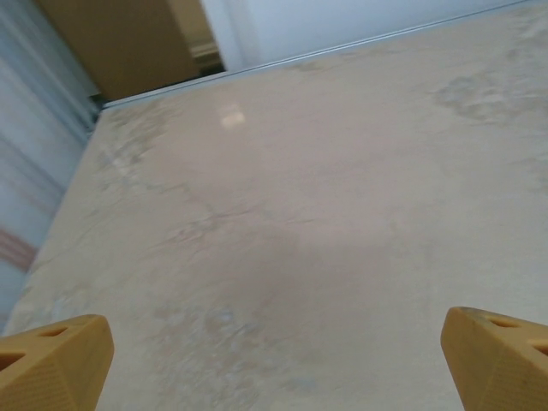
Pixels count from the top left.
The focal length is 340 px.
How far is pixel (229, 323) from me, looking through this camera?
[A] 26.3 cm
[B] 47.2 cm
[A]
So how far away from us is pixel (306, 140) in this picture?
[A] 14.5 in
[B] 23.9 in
[A]
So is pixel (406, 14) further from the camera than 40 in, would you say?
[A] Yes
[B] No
[B]
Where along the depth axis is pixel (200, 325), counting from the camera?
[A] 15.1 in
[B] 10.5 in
[B]
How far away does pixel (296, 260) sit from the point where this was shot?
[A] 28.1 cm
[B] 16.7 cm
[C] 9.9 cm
[A]
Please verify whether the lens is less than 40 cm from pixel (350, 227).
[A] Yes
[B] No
[A]
